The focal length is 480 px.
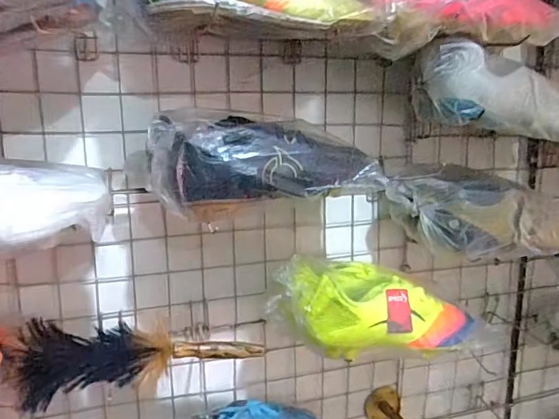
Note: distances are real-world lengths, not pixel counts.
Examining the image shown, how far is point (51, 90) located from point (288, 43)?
32.8cm

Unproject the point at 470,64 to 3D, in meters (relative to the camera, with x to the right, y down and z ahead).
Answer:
(0.239, -0.181, 0.589)

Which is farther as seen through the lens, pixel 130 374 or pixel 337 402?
pixel 337 402

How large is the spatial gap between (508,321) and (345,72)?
0.560m

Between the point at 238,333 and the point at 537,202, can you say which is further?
the point at 238,333

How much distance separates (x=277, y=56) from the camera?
0.688 m

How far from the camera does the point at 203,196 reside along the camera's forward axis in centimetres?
53.4

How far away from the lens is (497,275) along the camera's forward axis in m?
0.888

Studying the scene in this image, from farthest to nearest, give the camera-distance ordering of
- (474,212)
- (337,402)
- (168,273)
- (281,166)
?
(337,402), (168,273), (474,212), (281,166)

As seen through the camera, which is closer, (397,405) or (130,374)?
(130,374)

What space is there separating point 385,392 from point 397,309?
328 mm

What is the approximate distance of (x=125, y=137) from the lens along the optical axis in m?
0.654

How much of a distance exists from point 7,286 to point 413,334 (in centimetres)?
54.2

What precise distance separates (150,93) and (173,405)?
477mm

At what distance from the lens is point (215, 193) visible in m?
0.534

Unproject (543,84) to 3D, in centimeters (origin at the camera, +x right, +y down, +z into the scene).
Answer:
(34.6, -16.5, 61.9)

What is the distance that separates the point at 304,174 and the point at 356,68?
0.260 m

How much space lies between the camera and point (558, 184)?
875mm

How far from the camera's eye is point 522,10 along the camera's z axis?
584 millimetres

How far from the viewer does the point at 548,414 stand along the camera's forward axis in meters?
1.006

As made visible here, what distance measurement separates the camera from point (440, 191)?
2.159 feet

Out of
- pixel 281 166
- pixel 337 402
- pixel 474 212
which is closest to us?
pixel 281 166

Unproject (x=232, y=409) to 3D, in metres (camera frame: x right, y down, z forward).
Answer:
(-0.071, 0.304, 0.737)
